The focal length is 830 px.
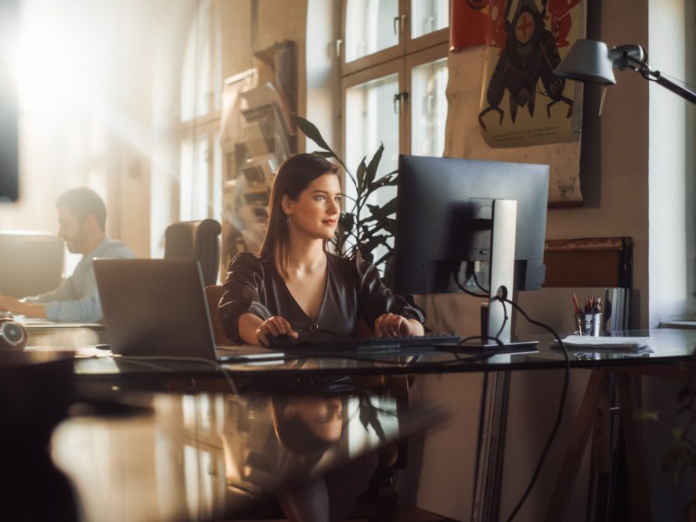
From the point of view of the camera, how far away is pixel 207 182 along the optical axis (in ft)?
22.9

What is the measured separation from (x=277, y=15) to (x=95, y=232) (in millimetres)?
1954

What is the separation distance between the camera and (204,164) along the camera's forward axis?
7104 millimetres

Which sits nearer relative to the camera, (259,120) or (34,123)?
(259,120)

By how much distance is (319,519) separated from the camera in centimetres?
204

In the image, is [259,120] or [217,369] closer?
[217,369]

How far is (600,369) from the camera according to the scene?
235cm

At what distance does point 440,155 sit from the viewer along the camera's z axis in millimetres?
4084

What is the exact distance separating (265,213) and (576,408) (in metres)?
2.85

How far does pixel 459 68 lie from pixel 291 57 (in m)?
1.69

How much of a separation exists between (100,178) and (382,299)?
6.65m

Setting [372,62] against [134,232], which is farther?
[134,232]

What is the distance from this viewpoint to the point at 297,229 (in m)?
2.60

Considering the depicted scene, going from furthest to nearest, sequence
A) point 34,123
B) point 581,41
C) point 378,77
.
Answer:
point 34,123
point 378,77
point 581,41

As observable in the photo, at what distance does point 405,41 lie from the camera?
13.7 feet

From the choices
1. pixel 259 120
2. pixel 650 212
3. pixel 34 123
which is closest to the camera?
pixel 650 212

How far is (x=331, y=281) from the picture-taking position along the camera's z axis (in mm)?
2598

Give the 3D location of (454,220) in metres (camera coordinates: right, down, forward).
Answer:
(0.26, -0.10, 2.04)

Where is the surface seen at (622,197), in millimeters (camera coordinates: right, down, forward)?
(913, -211, 2771)

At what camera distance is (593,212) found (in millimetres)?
2861

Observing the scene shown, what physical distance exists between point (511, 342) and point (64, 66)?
26.2 feet

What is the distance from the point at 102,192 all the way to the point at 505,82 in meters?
6.17

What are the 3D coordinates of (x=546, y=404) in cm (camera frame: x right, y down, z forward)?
(70, 51, 294)
